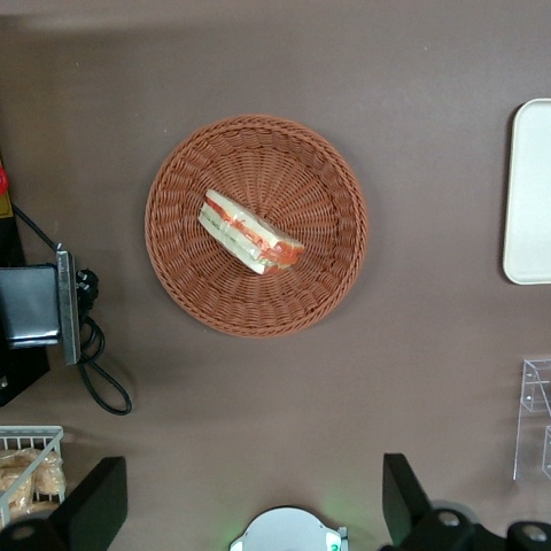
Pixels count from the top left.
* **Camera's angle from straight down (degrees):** 13°
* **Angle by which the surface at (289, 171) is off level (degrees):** 1°
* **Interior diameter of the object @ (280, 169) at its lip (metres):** 0.274 meters
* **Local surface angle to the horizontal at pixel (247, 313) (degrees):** 48°
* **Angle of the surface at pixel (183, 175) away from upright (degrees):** 36°
